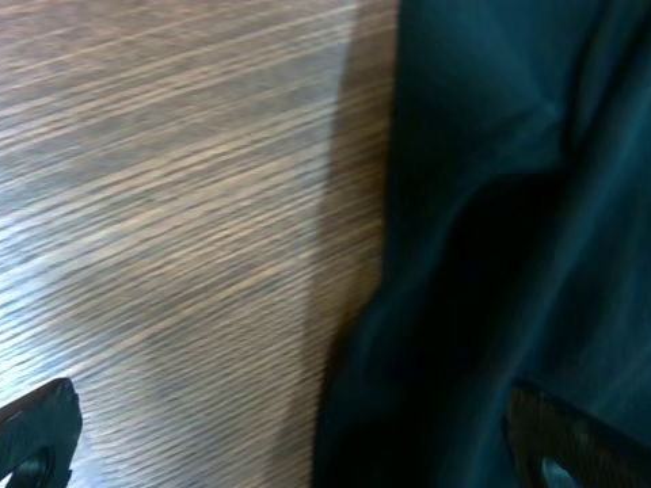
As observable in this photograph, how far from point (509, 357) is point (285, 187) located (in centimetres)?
9.2

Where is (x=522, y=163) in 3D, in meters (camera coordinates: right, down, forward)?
(0.069, -0.028, 0.158)

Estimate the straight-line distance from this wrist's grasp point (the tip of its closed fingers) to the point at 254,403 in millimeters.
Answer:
46

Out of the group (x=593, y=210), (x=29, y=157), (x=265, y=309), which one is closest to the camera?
(x=29, y=157)

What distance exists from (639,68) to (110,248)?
7.70 inches

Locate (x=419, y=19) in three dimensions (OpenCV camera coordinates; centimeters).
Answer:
(3.0, -7.3, 14.5)

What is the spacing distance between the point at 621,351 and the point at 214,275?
0.497 feet

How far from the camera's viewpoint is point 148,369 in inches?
4.84

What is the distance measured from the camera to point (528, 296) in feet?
0.50

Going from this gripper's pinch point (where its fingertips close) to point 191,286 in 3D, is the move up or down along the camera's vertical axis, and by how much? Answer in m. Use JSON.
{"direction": "up", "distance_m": 0.021}

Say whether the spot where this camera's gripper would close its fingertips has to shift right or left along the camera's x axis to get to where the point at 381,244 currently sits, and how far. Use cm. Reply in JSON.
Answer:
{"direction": "right", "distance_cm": 2.6}

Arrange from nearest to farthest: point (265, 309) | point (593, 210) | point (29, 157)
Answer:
point (29, 157) < point (265, 309) < point (593, 210)

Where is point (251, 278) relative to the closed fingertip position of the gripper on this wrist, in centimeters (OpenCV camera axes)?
(-1.5, -2.3, 3.8)

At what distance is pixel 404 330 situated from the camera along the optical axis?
0.490 feet

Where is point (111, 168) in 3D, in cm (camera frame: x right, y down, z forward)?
(-5.9, -2.1, 11.6)

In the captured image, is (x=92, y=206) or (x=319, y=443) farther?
(x=319, y=443)

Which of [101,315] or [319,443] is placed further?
[319,443]

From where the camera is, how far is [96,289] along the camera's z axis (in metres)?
0.12

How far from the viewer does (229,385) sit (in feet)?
0.43

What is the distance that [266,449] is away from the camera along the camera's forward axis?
0.14 meters

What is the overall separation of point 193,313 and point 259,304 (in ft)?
0.07

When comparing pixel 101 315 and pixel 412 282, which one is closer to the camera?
pixel 101 315

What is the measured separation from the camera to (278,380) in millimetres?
138

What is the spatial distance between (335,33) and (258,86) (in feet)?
0.10

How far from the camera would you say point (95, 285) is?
0.12 meters

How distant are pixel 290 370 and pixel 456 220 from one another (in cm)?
7.4

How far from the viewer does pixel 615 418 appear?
0.17 meters
